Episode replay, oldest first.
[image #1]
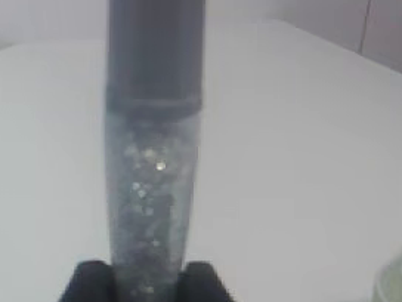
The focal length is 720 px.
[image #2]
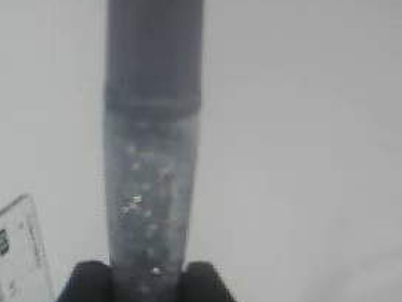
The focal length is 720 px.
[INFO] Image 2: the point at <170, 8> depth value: 9.5 centimetres
